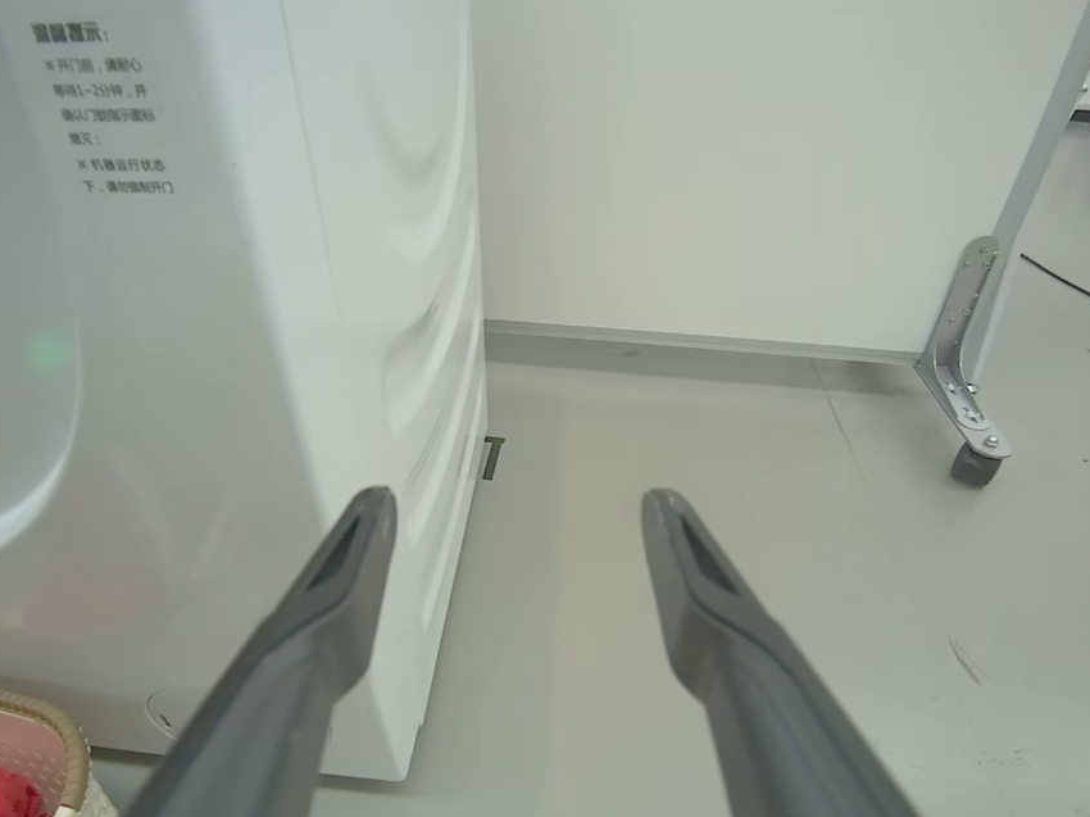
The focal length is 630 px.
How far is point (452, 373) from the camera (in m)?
0.539
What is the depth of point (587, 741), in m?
0.492
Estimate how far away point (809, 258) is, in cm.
73.0
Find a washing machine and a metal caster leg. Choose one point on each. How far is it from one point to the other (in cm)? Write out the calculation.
Washing machine: pixel (80, 266), depth ≈ 20.7 cm
Metal caster leg: pixel (986, 448), depth ≈ 69.0 cm
Difference across the image ≈ 68.9 cm
Depth difference = 69.0 - 20.7 = 48.3 cm
Distance = sqrt(difference across the image^2 + depth difference^2) = sqrt(68.9^2 + 48.3^2) = 84.1 cm
